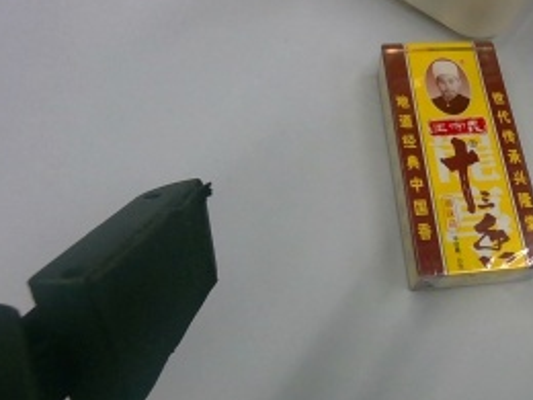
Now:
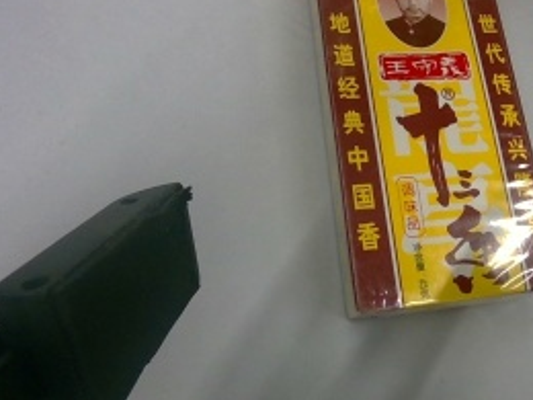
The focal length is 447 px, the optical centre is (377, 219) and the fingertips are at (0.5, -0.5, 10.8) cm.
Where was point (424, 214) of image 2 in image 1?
[459, 218]
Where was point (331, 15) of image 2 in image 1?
[396, 96]
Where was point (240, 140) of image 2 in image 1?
[337, 176]
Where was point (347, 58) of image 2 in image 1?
[408, 123]
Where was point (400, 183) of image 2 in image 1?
[444, 199]
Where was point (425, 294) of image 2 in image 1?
[461, 267]
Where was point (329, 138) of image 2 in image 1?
[397, 173]
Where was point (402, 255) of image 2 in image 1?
[446, 243]
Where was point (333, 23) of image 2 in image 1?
[398, 101]
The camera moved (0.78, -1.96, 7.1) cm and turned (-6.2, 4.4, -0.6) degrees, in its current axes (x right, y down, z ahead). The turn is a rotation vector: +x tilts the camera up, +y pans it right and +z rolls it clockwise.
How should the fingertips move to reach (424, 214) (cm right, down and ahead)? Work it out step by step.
Match in image 1: (459, 218)
Lens distortion: small
Without the rotation = (459, 218) rotated by (6.2, -4.4, 0.6) degrees = (425, 170)
Disparity in y = 170 - 214 = -44 px
Pixels from centre = 170 - 219 = -49 px
Depth = (focal length × move down - pixels from centre × move ahead) / disparity = (447 × (-1.96) - (-49) × 7.1) / (-44) = (-876.12 - (-347.9)) / (-44) = -528.22 / (-44) = 12.0 cm
Right of the camera = (x - centre x) × depth / focal length = (424 - 377) × 12.0 / 447 = 1.3 cm
Down from the camera = (y - centre y) × depth / focal length = (214 - 219) × 12.0 / 447 = -0.1 cm
From the fingertips = (right, down, depth) - fingertips = (1.3, -0.1, 12.0) - (0.5, -0.5, 10.8) = (0.8, 0.4, 1.2) cm
Between the fingers? maybe
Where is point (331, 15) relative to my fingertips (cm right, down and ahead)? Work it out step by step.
Match in image 1: (396, 96)
Lens distortion: small
Without the rotation = (396, 96) rotated by (6.2, -4.4, 0.6) degrees = (363, 42)
Disparity in x = 363 - 331 = 32 px
Pixels from centre = 363 - 377 = -14 px
Depth = (focal length × move right - pixels from centre × move ahead) / disparity = (447 × 0.78 - (-14) × 7.1) / 32 = (348.66 - (-99.4)) / 32 = 448.06 / 32 = 14.0 cm
Right of the camera = (x - centre x) × depth / focal length = (331 - 377) × 14.0 / 447 = -1.4 cm
Down from the camera = (y - centre y) × depth / focal length = (15 - 219) × 14.0 / 447 = -6.4 cm
From the fingertips = (right, down, depth) - fingertips = (-1.4, -6.4, 14.0) - (0.5, -0.5, 10.8) = (-1.9, -5.9, 3.2) cm
Between the fingers? no
